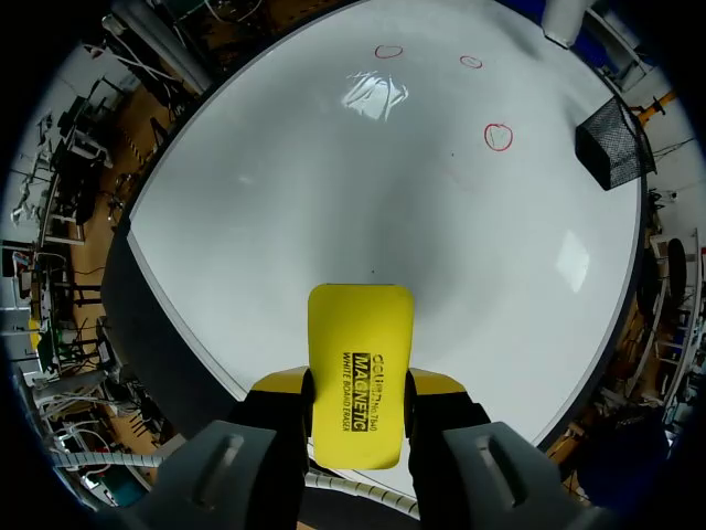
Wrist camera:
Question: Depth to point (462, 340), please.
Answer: 165 mm

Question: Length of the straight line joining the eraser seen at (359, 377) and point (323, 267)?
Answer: 100 mm

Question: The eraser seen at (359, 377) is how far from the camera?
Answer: 91 mm

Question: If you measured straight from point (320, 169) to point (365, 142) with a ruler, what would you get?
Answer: 45 mm

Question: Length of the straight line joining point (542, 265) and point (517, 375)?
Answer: 102 mm

